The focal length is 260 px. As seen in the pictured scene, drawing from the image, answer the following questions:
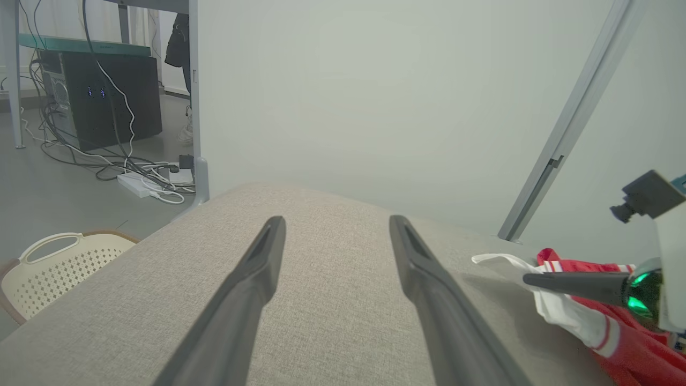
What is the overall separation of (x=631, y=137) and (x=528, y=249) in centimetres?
46.0

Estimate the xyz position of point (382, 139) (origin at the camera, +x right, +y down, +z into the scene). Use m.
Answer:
(0.109, -0.131, 0.722)

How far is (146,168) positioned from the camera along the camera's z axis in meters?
1.311

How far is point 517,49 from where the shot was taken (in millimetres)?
584

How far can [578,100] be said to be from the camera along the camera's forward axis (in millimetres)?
599

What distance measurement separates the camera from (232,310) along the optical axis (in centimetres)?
6.6

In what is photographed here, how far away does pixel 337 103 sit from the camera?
2.322 ft

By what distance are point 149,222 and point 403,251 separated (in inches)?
46.51

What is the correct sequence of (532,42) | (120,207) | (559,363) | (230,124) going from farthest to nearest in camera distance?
1. (120,207)
2. (230,124)
3. (532,42)
4. (559,363)

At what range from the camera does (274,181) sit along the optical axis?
83.6cm

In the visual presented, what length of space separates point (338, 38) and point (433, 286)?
27.42 inches

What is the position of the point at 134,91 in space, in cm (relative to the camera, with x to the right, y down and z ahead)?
(-117.2, -54.1, 145.6)

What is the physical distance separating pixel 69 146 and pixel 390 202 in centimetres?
157.4

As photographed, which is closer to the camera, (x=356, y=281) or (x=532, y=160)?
(x=356, y=281)

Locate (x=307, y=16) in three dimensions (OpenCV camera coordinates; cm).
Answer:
(-8.5, -41.8, 64.0)

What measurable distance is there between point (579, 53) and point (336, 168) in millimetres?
635

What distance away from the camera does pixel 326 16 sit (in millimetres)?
632

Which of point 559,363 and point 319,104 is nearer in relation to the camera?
point 559,363

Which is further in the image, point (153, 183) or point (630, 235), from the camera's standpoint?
point (153, 183)

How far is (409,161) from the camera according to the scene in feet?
2.397

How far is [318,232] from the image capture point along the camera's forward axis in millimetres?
369

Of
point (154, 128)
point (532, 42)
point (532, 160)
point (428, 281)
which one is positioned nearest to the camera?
point (428, 281)

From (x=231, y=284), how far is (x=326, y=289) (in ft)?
0.715
